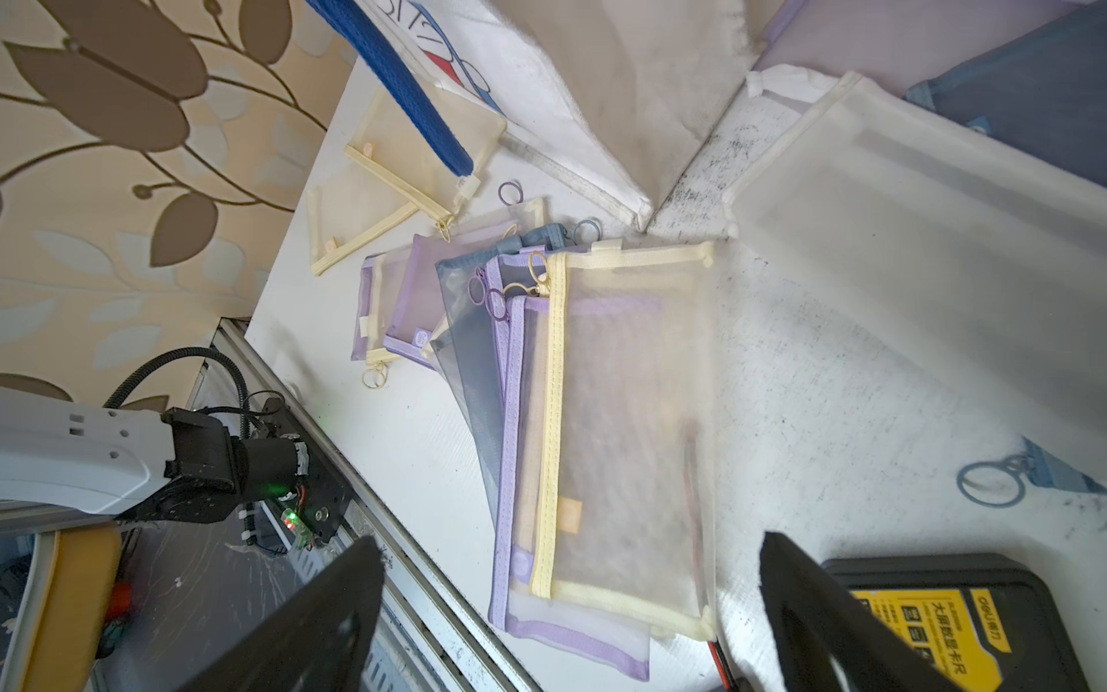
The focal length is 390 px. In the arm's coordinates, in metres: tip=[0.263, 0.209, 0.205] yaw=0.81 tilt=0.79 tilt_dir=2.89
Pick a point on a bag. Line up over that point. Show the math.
Bag: at (624, 515)
Going straight down, the gripper lands at: (689, 474)
Gap right in the image: about -0.048 m
Gap up in the image: about -0.029 m
Image right, in the arm's axes = (cos(yaw), sin(yaw)) = (cos(0.81), sin(0.81)) = (0.689, 0.724)
Image up, in the arm's axes = (-sin(yaw), cos(yaw)) = (-0.724, 0.689)
Move = gap right * image right + gap up * image up = -0.048 * (0.689, 0.724) + (-0.029) * (-0.724, 0.689) = (-0.012, -0.055) m
Goal = tip + move = (0.263, 0.209) + (-0.012, -0.055) = (0.251, 0.154) m
Length of the move = sqrt((-0.012)^2 + (-0.055)^2) = 0.056 m
Lined up before the move (within 0.02 m)? 0.056 >= 0.02, so no
